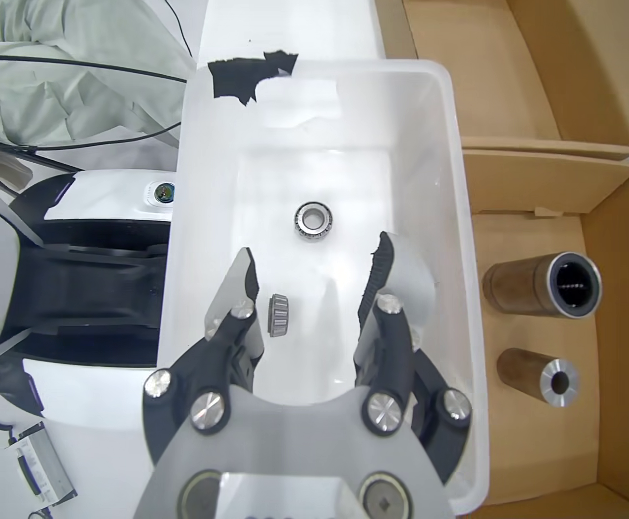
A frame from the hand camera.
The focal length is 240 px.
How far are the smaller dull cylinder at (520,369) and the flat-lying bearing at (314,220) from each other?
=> 225 mm.
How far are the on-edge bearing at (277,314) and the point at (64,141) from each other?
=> 660 mm.
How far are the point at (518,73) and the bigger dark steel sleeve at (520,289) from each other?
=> 280 mm.
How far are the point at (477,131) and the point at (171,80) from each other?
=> 510 mm.
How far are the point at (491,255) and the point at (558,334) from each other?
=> 103 mm.
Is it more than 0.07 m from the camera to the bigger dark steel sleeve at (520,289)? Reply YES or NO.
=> YES.
